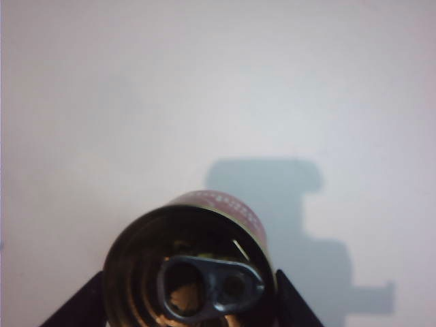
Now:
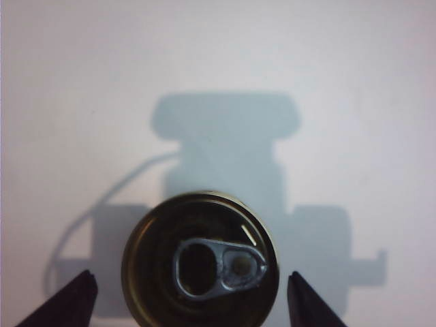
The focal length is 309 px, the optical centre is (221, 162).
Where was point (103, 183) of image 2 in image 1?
[112, 231]
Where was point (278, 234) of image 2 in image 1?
hidden
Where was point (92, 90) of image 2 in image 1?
[105, 165]
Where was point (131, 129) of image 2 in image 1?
[133, 190]
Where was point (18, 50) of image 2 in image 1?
[56, 141]
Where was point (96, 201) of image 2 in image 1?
[107, 245]
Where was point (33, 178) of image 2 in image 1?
[62, 231]
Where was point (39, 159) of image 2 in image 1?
[67, 217]
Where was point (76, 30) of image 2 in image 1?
[96, 125]
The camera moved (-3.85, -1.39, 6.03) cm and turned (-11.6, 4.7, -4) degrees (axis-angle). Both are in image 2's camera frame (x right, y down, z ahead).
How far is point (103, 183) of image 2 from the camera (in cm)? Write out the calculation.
Same point in image 1: (112, 231)
Lens distortion: small
Corrected for the turn = (112, 231) rotated by (11.6, -4.7, 4) degrees = (83, 160)
Shift in y = 160 - 183 = -23 px
Pixels from centre = 160 - 162 = -2 px
Depth = (focal length × move down - pixels from centre × move ahead) / shift = (309 × (-1.39) - (-2) × 6.03) / (-23) = (-429.51 - (-12.06)) / (-23) = -417.45 / (-23) = 18.1 cm
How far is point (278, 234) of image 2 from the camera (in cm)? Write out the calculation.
Same point in image 1: hidden, so can't triangulate
Depth by eye ≈ 17.7 cm
